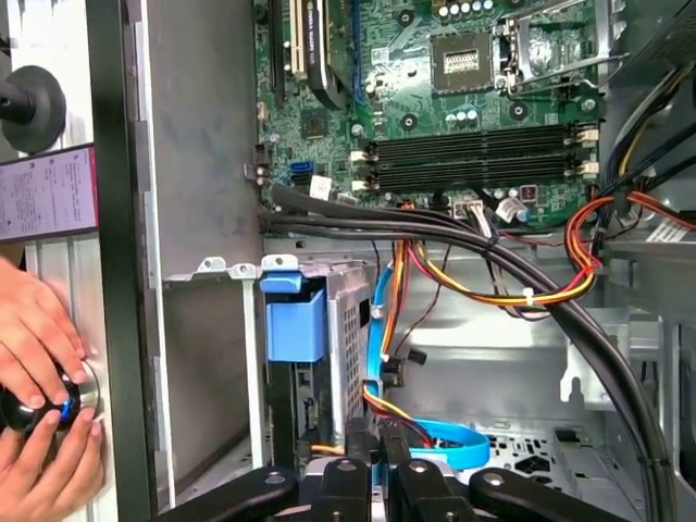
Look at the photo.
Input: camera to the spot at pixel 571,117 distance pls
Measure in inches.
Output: 11.2 inches
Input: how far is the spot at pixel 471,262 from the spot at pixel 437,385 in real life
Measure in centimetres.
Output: 9.9 centimetres
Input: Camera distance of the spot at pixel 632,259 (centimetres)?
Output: 23.8 centimetres
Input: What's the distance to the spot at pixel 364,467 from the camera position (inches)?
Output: 4.4 inches
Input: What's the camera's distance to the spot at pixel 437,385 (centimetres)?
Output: 33.4 centimetres
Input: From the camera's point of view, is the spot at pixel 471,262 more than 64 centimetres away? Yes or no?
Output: no
